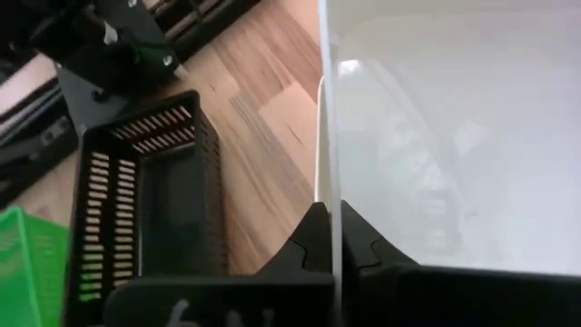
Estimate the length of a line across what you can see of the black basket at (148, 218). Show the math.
True size ~ 11.1 cm
Opposite edges: (74, 213), (220, 202)
Apparent size = sqrt((220 - 74)**2 + (213 - 202)**2) = 146 px
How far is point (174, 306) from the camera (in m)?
0.034
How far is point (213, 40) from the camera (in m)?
0.322
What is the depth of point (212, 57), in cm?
31.4
